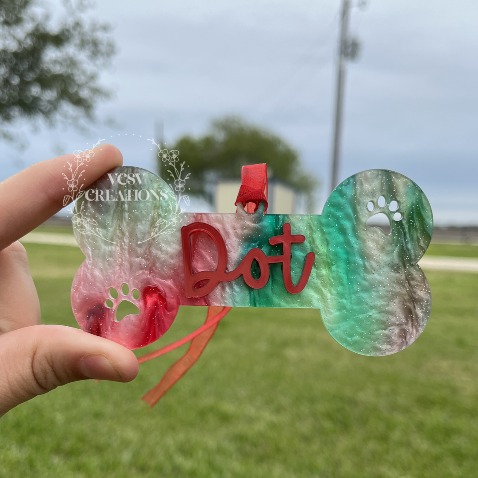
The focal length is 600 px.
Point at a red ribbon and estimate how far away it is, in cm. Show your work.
Pixel: (214, 315)
Edges: (153, 405), (266, 166)
Span in pixels = √((266 - 153)² + (405 - 166)²) = 264 px
Real span ≈ 8.5 cm
Depth = focal length · real span / span in pixels = 600 · 8.5 / 264 = 19.3 cm
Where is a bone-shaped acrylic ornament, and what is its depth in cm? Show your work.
Pixel: (255, 259)
Edges: (82, 251), (415, 262)
Span in pixels = √((415 - 82)² + (262 - 251)²) = 333 px
Real span ≈ 10.2 cm
Depth = focal length · real span / span in pixels = 600 · 10.2 / 333 = 18.4 cm
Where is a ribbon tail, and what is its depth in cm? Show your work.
Pixel: (187, 356)
Edges: (149, 405), (226, 306)
Span in pixels = √((226 - 149)² + (405 - 306)²) = 125 px
Real span ≈ 4.3 cm
Depth = focal length · real span / span in pixels = 600 · 4.3 / 125 = 20.6 cm
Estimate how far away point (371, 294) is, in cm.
18.4
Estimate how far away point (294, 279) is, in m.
0.183
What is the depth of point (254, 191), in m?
0.182
